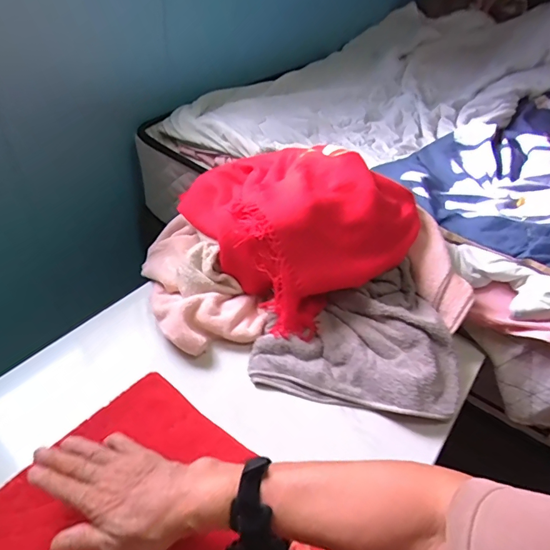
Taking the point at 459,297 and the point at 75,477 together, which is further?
the point at 459,297

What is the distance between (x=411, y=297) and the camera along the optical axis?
2.107 feet

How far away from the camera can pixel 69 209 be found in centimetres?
126.4

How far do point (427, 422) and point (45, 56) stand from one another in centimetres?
122.1

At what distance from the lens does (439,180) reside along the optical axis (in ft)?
2.618

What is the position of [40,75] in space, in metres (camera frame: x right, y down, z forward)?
(-0.611, -0.522, 1.131)

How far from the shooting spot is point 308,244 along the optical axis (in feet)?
1.979

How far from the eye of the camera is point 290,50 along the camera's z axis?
1.422 m

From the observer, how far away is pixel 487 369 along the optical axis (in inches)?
26.06

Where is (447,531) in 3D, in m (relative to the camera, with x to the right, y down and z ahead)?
(0.115, 0.171, 0.288)

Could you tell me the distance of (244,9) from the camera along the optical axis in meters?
1.345

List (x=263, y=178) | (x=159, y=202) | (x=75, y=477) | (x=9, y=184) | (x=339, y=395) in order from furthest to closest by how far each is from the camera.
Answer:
(x=9, y=184)
(x=159, y=202)
(x=263, y=178)
(x=339, y=395)
(x=75, y=477)

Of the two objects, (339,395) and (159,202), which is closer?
(339,395)

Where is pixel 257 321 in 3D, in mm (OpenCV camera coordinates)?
(-25, 69, 641)

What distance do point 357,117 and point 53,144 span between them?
0.834m

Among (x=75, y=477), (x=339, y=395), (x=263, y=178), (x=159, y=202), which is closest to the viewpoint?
(x=75, y=477)

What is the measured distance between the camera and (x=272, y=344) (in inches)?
23.90

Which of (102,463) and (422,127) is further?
(422,127)

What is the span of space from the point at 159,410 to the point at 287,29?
1302mm

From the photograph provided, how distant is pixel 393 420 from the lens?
1.823 ft

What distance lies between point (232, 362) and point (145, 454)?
200mm

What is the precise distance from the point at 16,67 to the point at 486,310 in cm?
122.8

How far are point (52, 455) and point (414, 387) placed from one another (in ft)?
1.368
